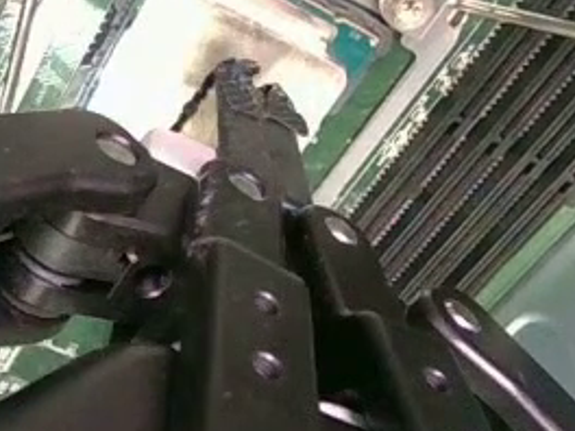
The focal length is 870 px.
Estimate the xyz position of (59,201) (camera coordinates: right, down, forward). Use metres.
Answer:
(-0.027, -0.002, 0.099)

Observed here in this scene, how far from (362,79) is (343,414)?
96 mm

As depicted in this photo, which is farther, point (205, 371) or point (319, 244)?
point (319, 244)

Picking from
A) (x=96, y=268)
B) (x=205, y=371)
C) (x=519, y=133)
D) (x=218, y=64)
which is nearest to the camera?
(x=205, y=371)

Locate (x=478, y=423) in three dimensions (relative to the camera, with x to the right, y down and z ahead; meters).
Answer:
(0.020, 0.022, 0.095)

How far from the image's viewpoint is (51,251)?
0.103 meters

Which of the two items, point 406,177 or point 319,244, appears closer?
point 319,244

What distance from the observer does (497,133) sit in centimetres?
18.5

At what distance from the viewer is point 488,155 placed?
18.7 centimetres

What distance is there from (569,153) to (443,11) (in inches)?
1.82

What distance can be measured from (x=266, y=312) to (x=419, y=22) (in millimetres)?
89

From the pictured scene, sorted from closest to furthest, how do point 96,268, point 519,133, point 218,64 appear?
point 96,268 → point 218,64 → point 519,133

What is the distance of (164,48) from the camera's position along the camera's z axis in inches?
6.39

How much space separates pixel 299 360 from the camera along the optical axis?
0.088 m

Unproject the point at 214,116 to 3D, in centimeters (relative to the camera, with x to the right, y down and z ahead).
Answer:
(-1.3, -1.7, 15.0)

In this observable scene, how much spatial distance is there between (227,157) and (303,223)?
0.015 m

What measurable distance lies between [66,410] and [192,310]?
20mm

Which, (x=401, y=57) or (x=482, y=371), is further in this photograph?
(x=401, y=57)

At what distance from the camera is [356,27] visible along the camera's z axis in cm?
16.7

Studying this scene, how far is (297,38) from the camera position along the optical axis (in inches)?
6.44

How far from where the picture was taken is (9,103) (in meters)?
0.172

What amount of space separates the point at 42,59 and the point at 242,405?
11.2 cm

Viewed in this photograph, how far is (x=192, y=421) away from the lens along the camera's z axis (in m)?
0.072
